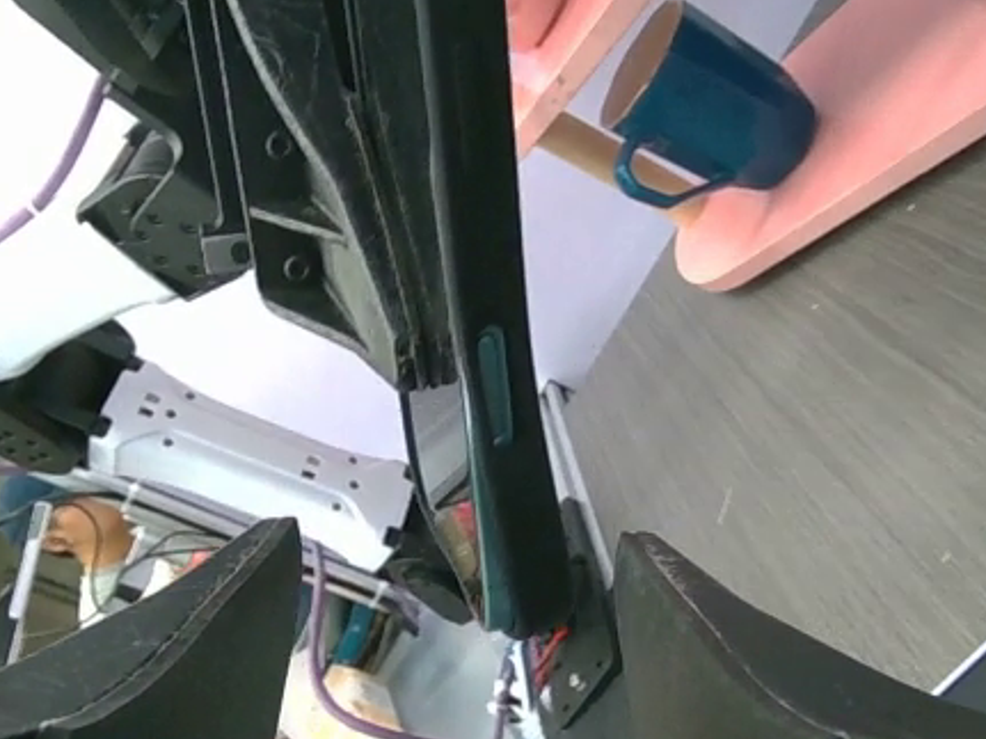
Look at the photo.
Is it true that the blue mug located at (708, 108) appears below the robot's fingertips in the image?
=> No.
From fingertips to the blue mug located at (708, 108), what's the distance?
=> About 43.8 cm straight-line.
